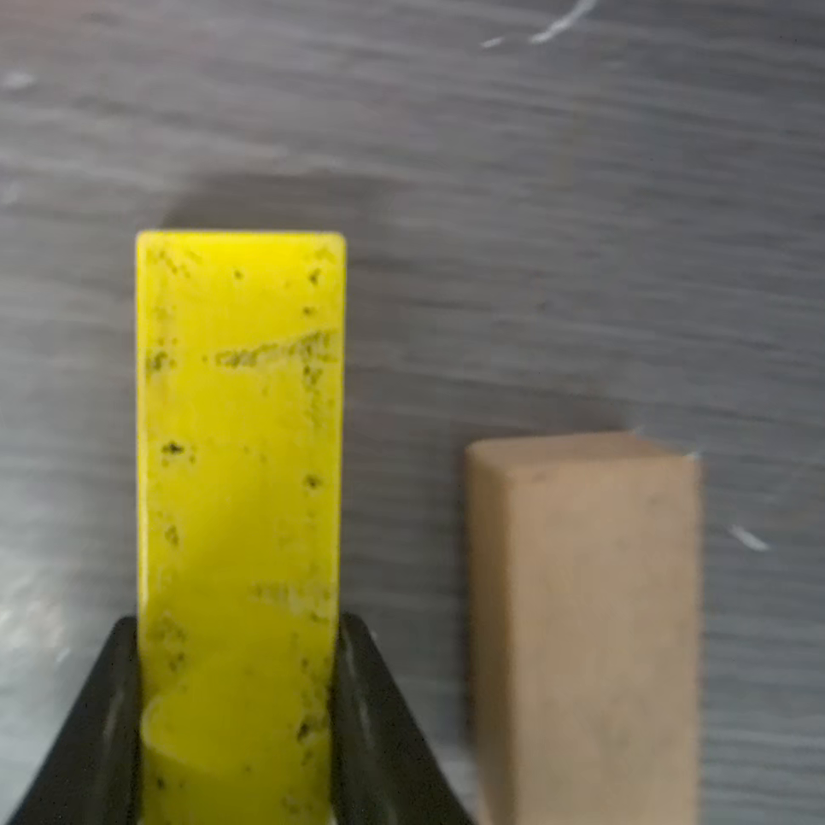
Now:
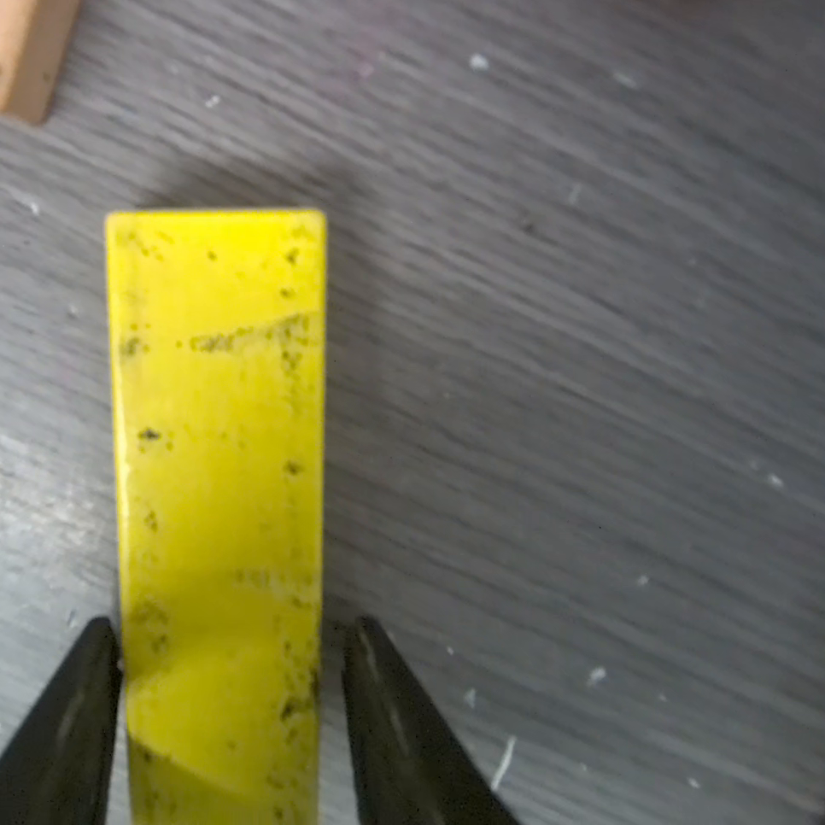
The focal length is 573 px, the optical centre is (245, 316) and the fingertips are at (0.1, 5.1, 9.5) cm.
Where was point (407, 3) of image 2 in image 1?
out of view
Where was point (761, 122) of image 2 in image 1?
[149, 79]
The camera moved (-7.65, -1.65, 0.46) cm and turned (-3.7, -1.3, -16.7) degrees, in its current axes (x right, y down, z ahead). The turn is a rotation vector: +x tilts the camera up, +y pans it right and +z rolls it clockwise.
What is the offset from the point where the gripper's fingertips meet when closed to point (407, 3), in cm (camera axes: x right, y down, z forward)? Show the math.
Match in image 1: out of view, so can't triangulate
Depth by eye ≈ 8.3 cm
Right of the camera ≈ 2.3 cm
Down from the camera ≈ -4.2 cm
From the fingertips = (right, down, depth) − fingertips = (2.3, -4.2, 8.3) − (0.1, 5.1, 9.5) = (2.2, -9.3, -1.2) cm
Between the fingers? no
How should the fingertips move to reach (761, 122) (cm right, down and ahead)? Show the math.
Match in image 1: (149, 79)
Lens distortion: small
With the camera's turn undone = (149, 79) rotated by (3.7, 1.3, 16.7) degrees = (239, 19)
Parallax in x = 239 − 761 = -522 px
Pixels from centre = 239 − 245 = -6 px
Depth = (focal length × move right − pixels from centre × move ahead) ÷ parallax = (573 × (-7.65) − (-6) × 0.46) ÷ (-522) = (-4383.45 − (-2.76)) ÷ (-522) = -4380.69 ÷ (-522) = 8.4 cm
Right of the camera = (x − centre x) × depth ÷ focal length = (761 − 245) × 8.4 ÷ 573 = 7.6 cm
Down from the camera = (y − centre y) × depth ÷ focal length = (122 − 316) × 8.4 ÷ 573 = -2.8 cm
From the fingertips = (right, down, depth) − fingertips = (7.6, -2.8, 8.4) − (0.1, 5.1, 9.5) = (7.5, -7.9, -1.1) cm
Between the fingers? no
